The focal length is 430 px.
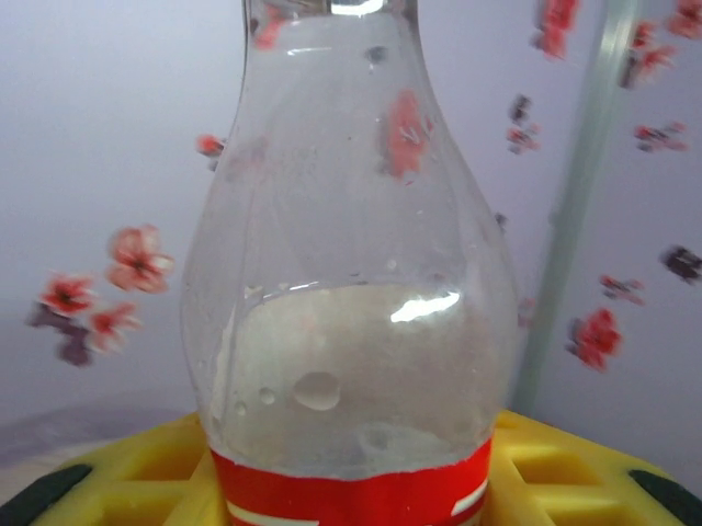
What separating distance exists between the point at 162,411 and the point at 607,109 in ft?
2.56

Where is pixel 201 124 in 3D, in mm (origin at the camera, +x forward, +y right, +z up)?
(405, -141, 130)

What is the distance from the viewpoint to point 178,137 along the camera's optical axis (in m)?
0.40

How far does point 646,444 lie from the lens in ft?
2.34

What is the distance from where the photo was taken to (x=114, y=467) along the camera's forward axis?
6.3cm

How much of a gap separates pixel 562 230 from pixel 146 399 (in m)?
0.70

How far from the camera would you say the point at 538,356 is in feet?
2.77

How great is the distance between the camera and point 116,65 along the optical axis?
353 mm

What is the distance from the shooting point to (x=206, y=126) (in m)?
0.41

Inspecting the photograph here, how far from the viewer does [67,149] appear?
0.35m

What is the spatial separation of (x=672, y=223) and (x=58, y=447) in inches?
31.70

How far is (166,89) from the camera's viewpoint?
1.242 ft

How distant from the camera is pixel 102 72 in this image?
350 millimetres

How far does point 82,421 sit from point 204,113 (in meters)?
0.33

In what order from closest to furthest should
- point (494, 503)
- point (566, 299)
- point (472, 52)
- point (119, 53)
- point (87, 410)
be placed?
point (494, 503) → point (119, 53) → point (87, 410) → point (472, 52) → point (566, 299)

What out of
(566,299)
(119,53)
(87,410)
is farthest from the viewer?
(566,299)

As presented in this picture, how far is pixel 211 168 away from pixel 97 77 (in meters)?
0.12

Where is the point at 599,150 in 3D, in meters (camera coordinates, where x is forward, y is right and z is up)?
(0.713, 0.414, 0.187)

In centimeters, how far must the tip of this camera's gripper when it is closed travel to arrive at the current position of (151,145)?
37.0

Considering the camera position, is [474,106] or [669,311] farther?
[669,311]

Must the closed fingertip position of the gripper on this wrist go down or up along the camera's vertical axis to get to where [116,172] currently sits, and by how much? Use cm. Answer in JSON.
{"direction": "up", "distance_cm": 11.0}

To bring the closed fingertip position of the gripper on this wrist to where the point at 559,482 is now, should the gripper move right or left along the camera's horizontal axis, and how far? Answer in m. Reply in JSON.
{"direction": "right", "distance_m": 0.032}

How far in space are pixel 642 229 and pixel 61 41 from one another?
2.554 feet

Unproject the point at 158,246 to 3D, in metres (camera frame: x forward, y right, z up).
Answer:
(0.420, -0.189, 0.016)

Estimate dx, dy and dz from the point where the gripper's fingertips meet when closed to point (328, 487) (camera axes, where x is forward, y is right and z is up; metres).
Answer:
(-0.037, -0.004, -0.001)

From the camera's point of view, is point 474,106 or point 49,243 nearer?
point 49,243

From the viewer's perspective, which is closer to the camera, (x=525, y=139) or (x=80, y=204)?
(x=80, y=204)
